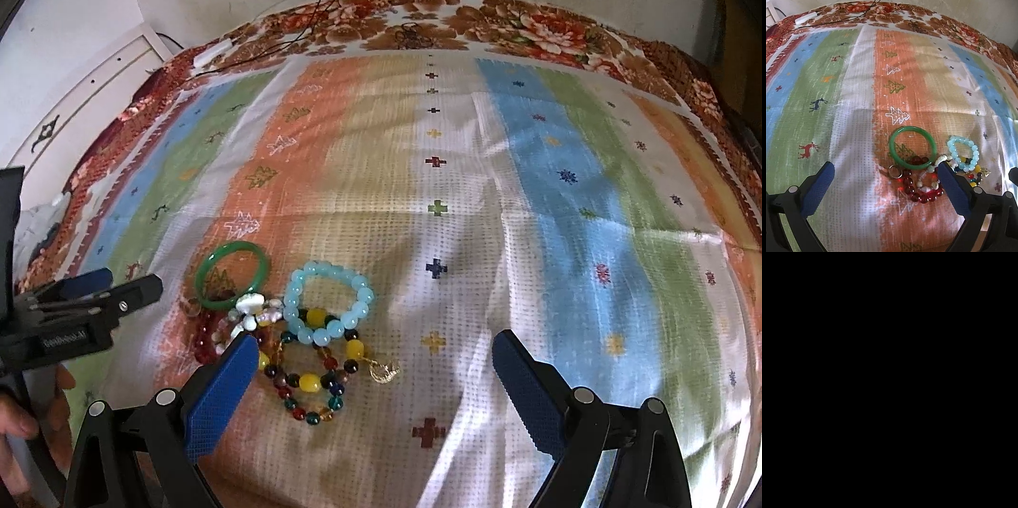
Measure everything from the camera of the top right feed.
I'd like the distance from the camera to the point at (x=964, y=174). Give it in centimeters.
18 cm
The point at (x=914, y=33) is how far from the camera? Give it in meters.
0.44 m
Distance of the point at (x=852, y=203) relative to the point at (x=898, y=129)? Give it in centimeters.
13 cm
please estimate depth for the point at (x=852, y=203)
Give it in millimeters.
135 mm
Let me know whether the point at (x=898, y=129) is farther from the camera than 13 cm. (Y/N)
Y
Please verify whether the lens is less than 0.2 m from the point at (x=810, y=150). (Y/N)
Y
